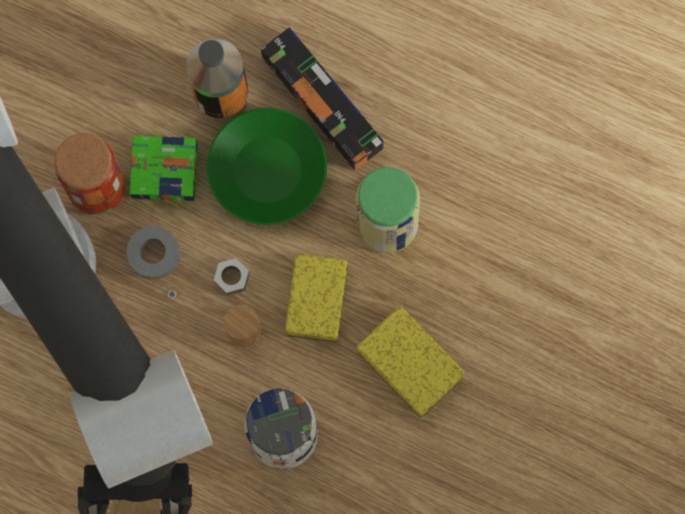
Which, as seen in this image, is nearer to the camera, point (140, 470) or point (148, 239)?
point (140, 470)

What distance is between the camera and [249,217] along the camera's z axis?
273.8 cm

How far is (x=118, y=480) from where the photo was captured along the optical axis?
7.388 feet

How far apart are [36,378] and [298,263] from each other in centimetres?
35.1

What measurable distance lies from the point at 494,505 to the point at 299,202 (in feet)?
1.45

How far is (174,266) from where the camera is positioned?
273.6 cm

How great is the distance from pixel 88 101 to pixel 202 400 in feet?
1.34

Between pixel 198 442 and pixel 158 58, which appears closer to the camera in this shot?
pixel 198 442

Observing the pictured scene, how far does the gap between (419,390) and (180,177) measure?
1.303ft

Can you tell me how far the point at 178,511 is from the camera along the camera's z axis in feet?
8.02

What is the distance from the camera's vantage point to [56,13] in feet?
9.25

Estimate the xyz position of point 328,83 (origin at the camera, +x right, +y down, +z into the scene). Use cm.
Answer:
(-1.7, -21.5, 275.4)

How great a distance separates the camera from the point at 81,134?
2646 millimetres

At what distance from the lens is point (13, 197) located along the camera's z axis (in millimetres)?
2196

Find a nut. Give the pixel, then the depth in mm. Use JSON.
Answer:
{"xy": [228, 266], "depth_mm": 2729}

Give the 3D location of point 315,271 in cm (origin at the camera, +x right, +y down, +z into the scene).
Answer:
(-3.3, 1.8, 271.3)

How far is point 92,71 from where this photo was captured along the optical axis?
2.80 m

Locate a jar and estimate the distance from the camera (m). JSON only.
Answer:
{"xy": [387, 210], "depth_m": 2.603}

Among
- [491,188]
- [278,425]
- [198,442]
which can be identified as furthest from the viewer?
[491,188]
